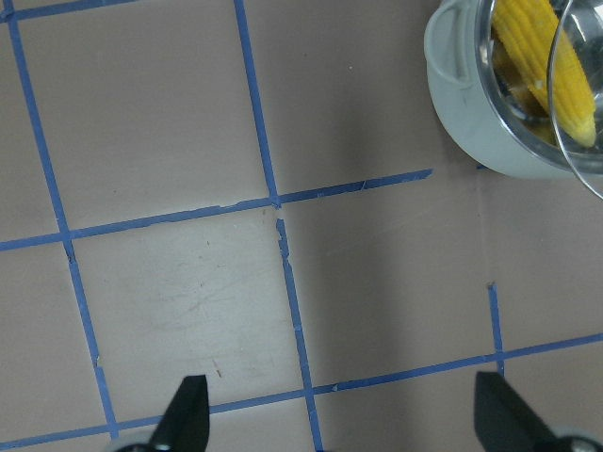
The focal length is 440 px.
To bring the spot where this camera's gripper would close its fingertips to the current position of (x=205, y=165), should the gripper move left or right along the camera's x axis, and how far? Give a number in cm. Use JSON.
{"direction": "left", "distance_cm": 12.3}

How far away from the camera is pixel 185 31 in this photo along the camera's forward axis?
46.9cm

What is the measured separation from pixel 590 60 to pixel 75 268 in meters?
0.608

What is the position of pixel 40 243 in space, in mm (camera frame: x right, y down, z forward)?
(-297, 18, 493)

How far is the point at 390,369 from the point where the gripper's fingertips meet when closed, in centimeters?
40.5

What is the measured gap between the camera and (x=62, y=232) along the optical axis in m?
0.493

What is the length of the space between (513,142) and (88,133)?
0.430 metres

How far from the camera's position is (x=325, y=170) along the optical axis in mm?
498

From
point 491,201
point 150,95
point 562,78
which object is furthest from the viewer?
point 491,201

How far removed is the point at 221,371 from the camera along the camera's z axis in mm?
526

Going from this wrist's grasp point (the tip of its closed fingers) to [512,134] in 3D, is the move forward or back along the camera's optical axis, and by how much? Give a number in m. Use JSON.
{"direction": "forward", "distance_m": 0.208}

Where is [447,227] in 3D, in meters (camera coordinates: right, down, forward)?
(0.169, 0.000, 0.515)

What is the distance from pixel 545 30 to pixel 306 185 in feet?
0.896

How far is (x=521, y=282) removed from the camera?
52.9 cm

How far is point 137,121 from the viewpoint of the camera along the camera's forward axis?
18.90 inches

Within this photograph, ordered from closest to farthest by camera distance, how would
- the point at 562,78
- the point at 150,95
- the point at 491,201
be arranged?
the point at 562,78 → the point at 150,95 → the point at 491,201

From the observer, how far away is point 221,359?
1.717ft

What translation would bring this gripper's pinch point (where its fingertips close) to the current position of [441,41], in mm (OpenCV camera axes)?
(110, -223, 229)

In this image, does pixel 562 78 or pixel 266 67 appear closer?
pixel 562 78

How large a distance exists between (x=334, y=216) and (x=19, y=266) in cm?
36.3

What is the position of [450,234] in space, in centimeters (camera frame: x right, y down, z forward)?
(17.3, 0.7, 51.6)

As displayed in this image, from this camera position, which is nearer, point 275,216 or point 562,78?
point 562,78

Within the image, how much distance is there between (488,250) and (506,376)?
0.536 feet

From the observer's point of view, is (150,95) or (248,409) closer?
(150,95)

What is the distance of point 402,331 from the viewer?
531 millimetres

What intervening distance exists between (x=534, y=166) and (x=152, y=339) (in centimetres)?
44.7

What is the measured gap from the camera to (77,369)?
20.31 inches
